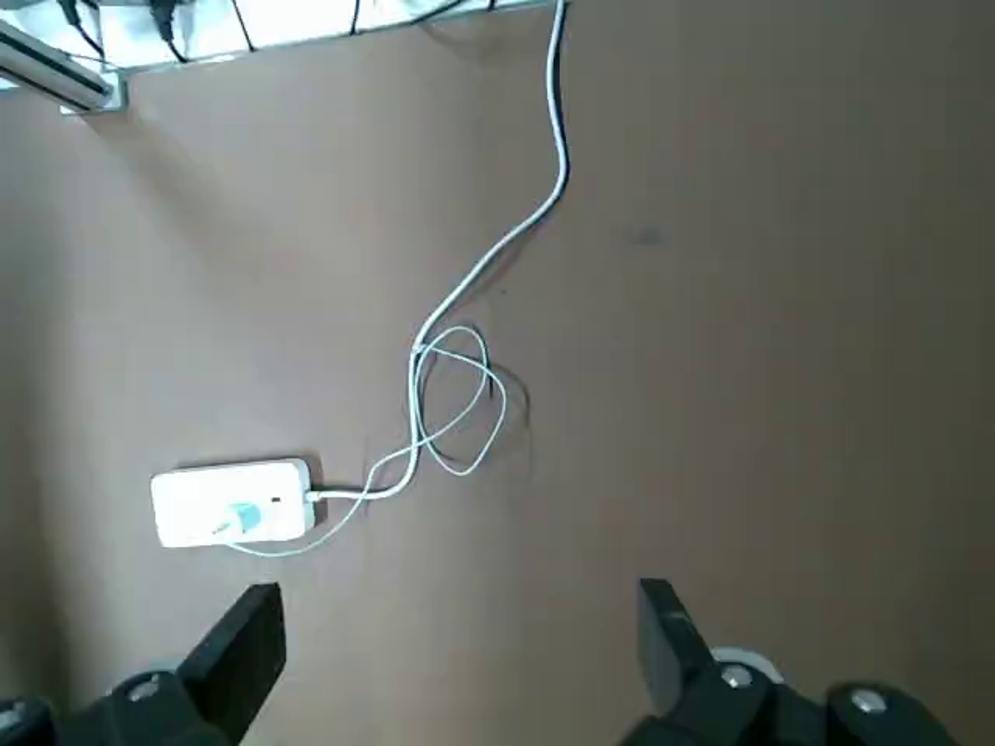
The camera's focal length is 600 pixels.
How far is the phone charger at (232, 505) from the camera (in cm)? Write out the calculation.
True size: about 8.9 cm
Opposite edges: (229, 466), (236, 543)
Size in the image = sqrt((236 - 229)^2 + (543 - 466)^2) = 77 px
Depth = focal length * true size / size in the image = 600 * 8.9 / 77 = 69.4 cm
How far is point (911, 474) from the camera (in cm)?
62.2
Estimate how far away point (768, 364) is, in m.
0.634
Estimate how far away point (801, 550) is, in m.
0.640
